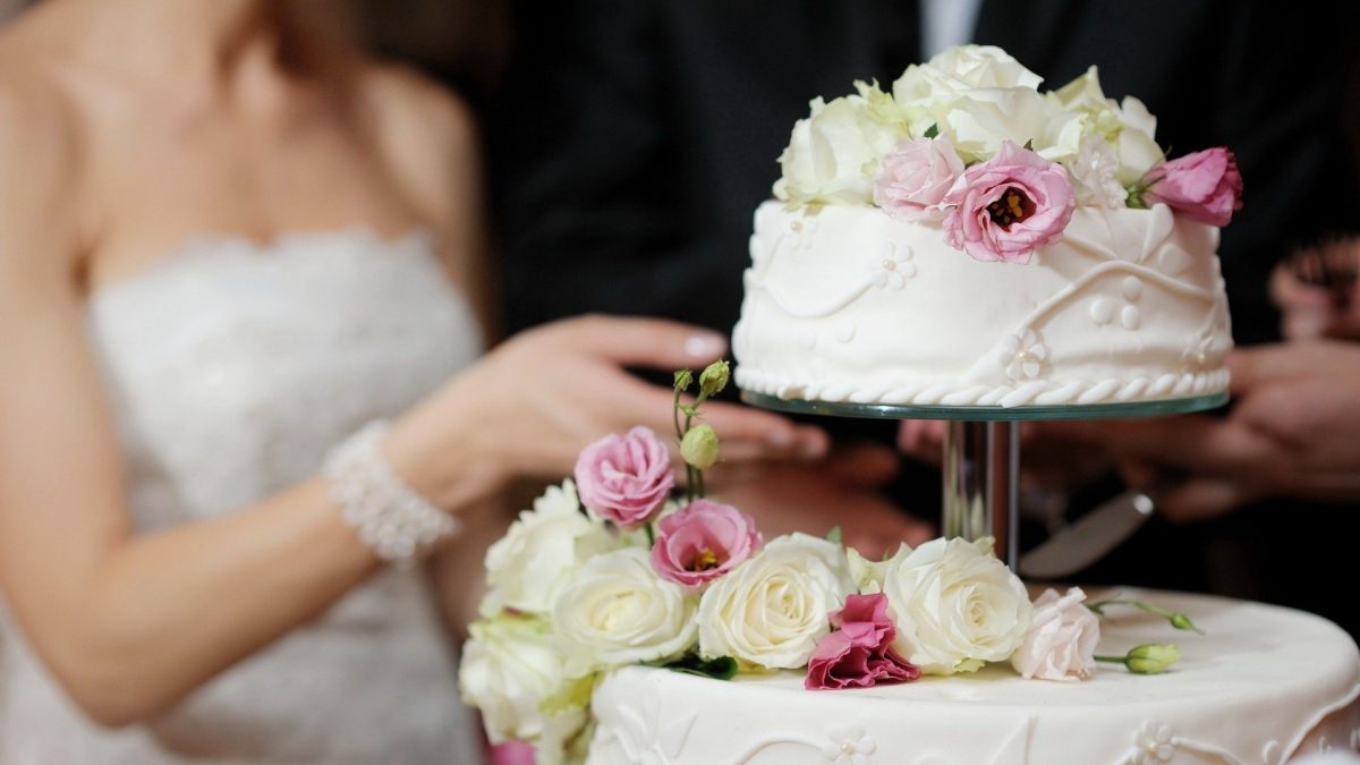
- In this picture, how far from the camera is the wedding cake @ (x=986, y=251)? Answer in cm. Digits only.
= 81
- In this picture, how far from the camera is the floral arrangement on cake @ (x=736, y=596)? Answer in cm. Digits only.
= 81
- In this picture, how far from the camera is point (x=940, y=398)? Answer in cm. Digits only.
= 83
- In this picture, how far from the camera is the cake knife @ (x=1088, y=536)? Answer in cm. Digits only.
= 99
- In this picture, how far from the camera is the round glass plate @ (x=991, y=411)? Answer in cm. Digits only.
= 83
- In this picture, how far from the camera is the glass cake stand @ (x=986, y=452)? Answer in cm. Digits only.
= 91
